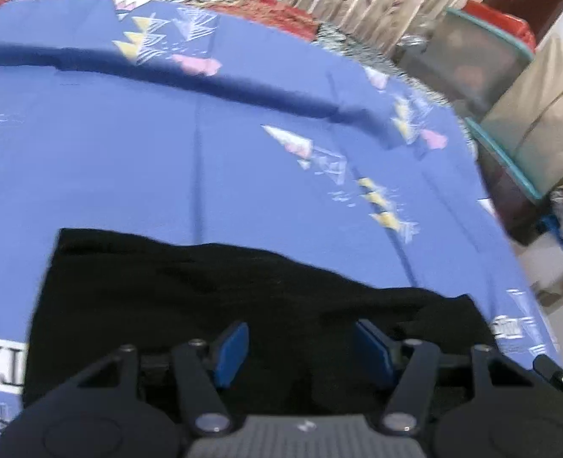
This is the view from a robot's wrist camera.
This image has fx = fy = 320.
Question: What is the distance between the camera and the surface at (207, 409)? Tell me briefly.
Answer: Roughly 0.06 m.

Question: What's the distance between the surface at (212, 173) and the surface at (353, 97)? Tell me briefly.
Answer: Around 0.41 m.

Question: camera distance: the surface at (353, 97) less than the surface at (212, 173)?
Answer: no

